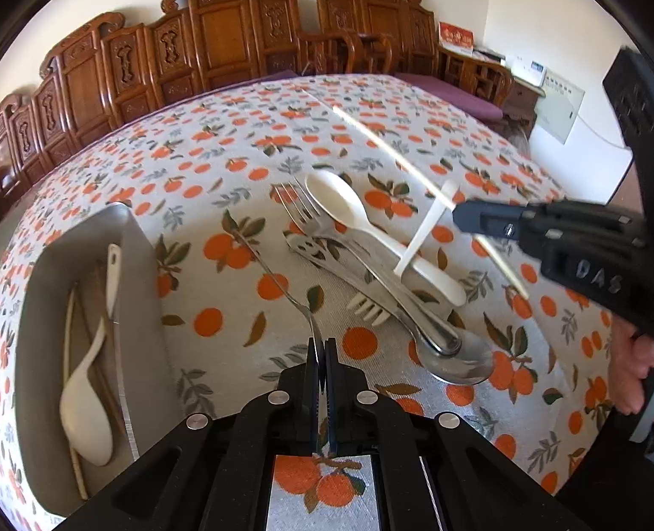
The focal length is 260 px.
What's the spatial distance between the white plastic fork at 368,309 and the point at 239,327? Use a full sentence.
The 3D distance between the white plastic fork at 368,309 and the point at 239,327 comes to 8.1cm.
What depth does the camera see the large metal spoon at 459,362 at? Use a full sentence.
From the viewpoint of this photo, the large metal spoon at 459,362 is 13.3cm away.
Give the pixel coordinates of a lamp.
I don't see the lamp anywhere in the frame.
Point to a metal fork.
306,213
